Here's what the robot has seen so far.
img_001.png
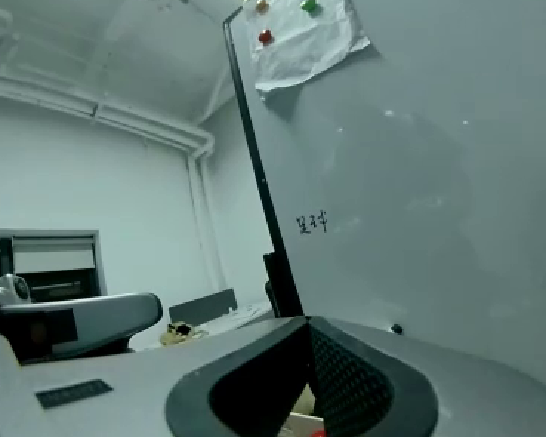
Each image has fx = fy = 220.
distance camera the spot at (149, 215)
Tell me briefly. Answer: About 2.28 metres from the camera.
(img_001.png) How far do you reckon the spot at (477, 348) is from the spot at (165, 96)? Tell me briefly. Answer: Roughly 3.55 metres.
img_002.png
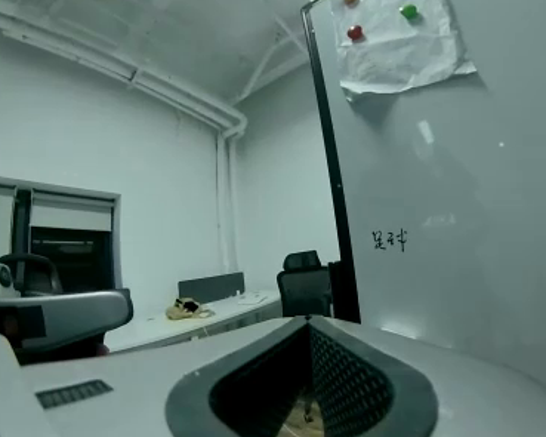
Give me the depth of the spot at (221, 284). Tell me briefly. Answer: Approximately 2.42 metres.
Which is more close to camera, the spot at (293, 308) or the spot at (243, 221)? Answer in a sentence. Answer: Pretty sure it's the spot at (293, 308).
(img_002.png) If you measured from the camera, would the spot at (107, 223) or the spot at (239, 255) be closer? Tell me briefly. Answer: Looks like the spot at (107, 223).
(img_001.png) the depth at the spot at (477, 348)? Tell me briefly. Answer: Approximately 0.17 metres.
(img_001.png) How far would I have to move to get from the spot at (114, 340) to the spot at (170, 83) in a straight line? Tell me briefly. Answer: ~3.28 metres
